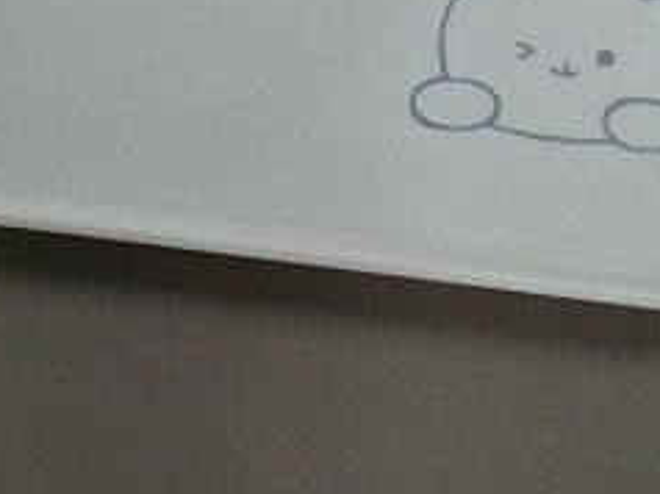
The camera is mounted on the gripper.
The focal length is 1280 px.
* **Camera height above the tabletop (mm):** 273
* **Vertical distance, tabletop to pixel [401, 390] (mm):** 0
